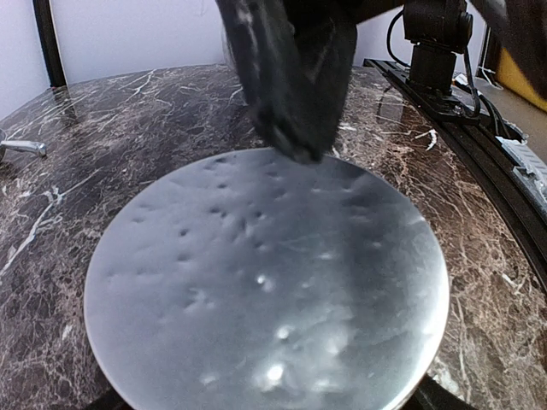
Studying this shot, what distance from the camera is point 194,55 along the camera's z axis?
542 millimetres

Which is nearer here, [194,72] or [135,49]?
[194,72]

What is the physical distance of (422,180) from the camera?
0.195 metres

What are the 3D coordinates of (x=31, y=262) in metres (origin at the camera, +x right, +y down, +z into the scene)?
(-0.147, 0.035, 0.140)

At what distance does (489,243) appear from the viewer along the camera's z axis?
0.474 feet

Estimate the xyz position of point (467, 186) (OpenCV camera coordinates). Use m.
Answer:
(0.154, -0.015, 0.189)

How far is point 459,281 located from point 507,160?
0.187m

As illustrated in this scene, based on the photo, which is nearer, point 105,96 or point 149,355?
point 149,355

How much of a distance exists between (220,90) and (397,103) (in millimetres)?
223

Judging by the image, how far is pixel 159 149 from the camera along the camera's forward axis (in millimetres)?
237

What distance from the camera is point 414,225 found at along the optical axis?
6.5 centimetres

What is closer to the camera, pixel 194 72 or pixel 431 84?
pixel 431 84

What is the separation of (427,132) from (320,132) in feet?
0.860

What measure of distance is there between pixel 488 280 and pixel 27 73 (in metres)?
0.824

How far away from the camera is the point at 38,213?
176mm

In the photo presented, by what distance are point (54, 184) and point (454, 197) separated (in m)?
0.316

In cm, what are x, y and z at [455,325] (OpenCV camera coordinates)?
(8.7, 5.5, 10.9)

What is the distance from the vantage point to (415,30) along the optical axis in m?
0.285

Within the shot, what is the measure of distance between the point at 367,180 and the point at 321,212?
0.060 feet

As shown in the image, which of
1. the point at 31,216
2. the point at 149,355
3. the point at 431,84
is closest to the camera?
the point at 149,355

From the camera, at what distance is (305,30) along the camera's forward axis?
3.24 inches

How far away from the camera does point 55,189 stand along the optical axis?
0.654 feet

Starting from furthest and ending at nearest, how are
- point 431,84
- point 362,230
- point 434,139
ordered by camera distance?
point 431,84
point 434,139
point 362,230
